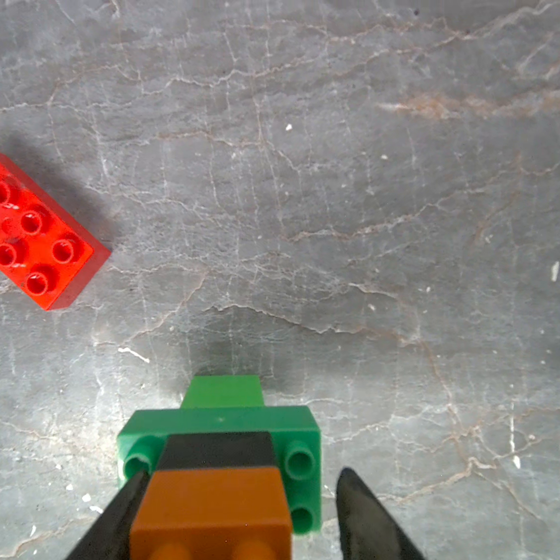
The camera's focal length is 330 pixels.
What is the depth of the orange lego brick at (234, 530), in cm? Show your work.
Actual size ≈ 3.2 cm
Edge pixels: (130, 530), (292, 530)
Apparent size = 292 - 130 = 162 px
Depth = focal length × actual size / apparent size = 330 × 3.2 / 162 = 6.5 cm
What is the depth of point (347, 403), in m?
0.163
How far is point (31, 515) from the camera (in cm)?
16.2
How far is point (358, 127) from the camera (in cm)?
15.6
